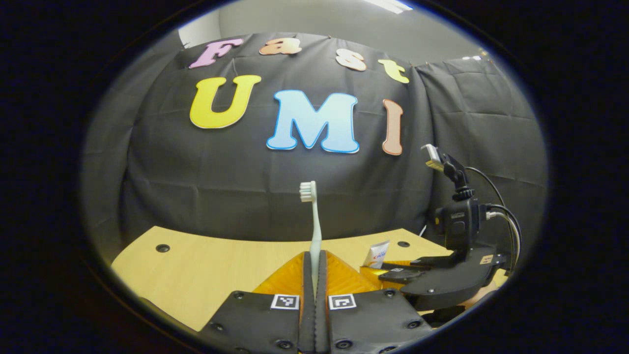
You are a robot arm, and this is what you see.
Could you tell me how far apart the spot at 226,174 and the spot at 239,159 really are in centimetres?
About 9.2cm.

Camera-to-spot at 186,225 range in centimetres?
About 54.0cm.

Say how far the spot at 308,117 is from the spot at 186,225. Use centimetres.
About 81.6cm.

What is the depth separation between the spot at 257,251 and the spot at 239,159, the farther of the two in centimetres?
About 15.4cm.

Camera distance of the spot at 308,117 in centimetres?
About 64.4cm.

If I'm looking through this camera, how far away is the spot at 226,174 in centimetres?
About 59.0cm.

